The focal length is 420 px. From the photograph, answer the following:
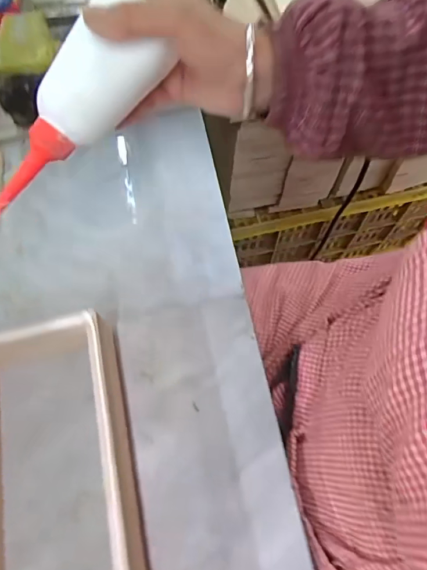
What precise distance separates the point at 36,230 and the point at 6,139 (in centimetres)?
11.0

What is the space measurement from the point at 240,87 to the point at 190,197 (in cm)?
13.2

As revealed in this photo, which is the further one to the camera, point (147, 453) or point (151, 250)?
point (151, 250)

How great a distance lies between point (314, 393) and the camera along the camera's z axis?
335 mm

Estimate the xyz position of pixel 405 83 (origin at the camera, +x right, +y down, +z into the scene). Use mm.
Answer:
(131, -138, 285)

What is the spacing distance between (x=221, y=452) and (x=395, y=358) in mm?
172

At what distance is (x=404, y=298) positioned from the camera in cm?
19.5

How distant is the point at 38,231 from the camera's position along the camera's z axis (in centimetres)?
38.6

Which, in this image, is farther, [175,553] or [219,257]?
[219,257]

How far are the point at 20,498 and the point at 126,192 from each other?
260mm

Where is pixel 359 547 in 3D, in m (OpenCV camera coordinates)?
(0.090, 0.161, 0.265)

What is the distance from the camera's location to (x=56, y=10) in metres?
0.441

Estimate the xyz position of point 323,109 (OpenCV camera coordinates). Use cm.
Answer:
(7.3, -11.7, 27.8)

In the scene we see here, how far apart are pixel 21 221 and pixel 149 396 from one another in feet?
0.671

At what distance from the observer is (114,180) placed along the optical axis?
1.296 feet

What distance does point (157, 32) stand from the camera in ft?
0.835

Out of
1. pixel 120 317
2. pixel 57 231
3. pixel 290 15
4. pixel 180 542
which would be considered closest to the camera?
pixel 290 15

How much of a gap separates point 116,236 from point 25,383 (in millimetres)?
147

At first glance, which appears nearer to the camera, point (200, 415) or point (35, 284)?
point (200, 415)

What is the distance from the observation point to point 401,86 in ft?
0.939

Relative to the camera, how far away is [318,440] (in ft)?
1.039

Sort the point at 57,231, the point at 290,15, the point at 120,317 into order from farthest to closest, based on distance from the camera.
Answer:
the point at 57,231
the point at 120,317
the point at 290,15

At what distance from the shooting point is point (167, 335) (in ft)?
1.133
